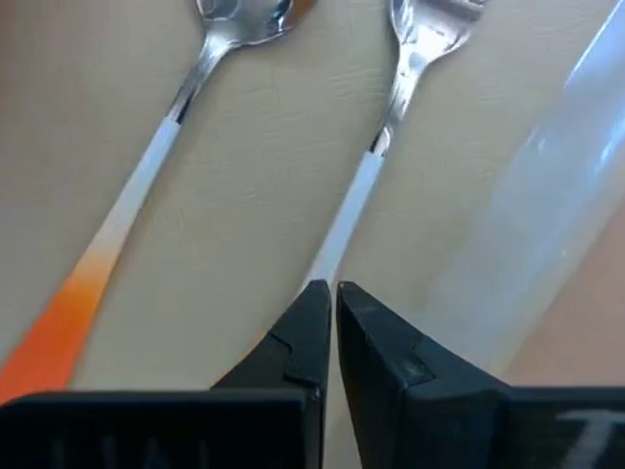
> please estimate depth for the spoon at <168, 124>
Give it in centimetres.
The spoon at <168, 124> appears at a camera distance of 11.1 cm.
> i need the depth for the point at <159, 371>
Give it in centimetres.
From where the picture was taken, the point at <159, 371> is about 11.9 cm away.
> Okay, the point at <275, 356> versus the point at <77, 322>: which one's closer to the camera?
Checking the point at <275, 356> against the point at <77, 322>, the one with less depth is the point at <275, 356>.
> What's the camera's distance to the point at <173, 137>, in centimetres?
The range from the camera to the point at <173, 137> is 11.1 cm.
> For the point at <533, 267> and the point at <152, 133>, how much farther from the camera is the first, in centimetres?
Depth-wise, the point at <533, 267> exceeds the point at <152, 133> by 2.4 cm.
